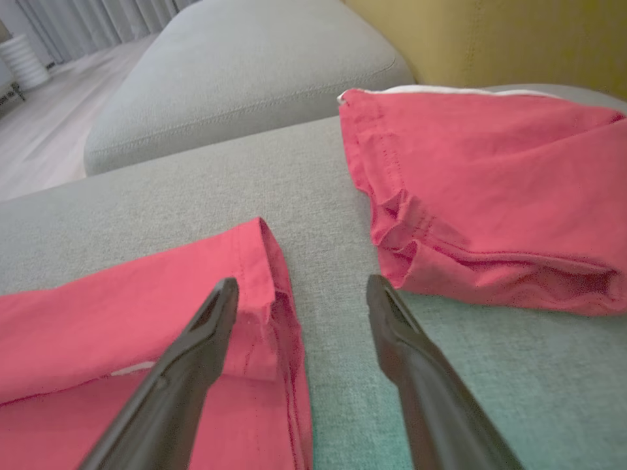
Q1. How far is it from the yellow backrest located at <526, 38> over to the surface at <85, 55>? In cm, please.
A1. ~405.9 cm

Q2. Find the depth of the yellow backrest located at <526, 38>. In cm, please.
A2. Roughly 39.0 cm.

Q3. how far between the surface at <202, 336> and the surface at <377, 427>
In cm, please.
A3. roughly 7.9 cm

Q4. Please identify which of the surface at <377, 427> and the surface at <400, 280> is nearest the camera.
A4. Looks like the surface at <377, 427>.

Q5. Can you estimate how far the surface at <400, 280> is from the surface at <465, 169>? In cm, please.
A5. The distance is about 5.9 cm.

